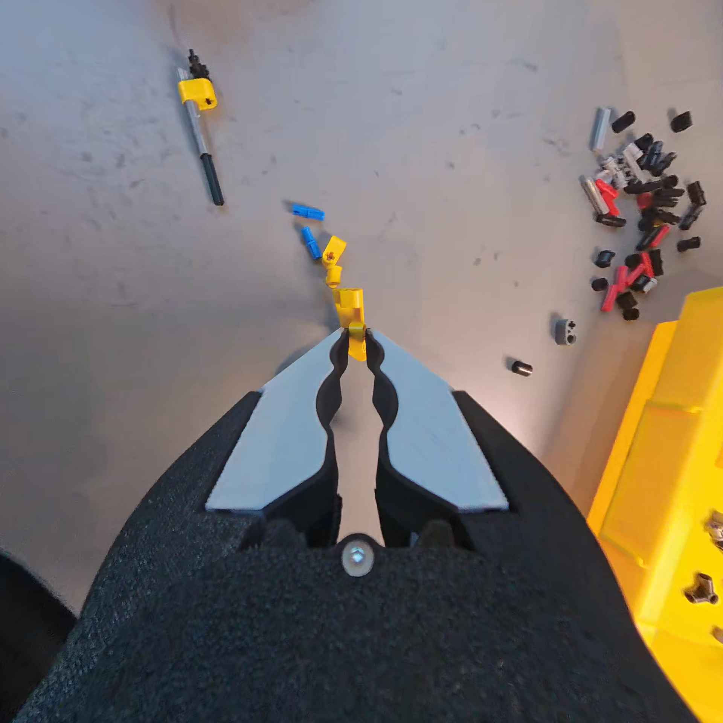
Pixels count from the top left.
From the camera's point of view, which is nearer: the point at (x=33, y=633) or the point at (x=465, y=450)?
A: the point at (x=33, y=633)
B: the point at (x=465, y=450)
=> B
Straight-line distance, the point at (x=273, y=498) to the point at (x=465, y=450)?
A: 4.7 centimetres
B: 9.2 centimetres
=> A
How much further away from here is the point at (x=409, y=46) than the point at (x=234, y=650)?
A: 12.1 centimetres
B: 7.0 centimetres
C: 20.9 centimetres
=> A
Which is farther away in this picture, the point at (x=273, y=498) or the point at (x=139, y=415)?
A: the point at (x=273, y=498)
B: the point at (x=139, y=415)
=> B
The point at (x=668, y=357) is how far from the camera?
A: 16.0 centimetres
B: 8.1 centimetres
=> A
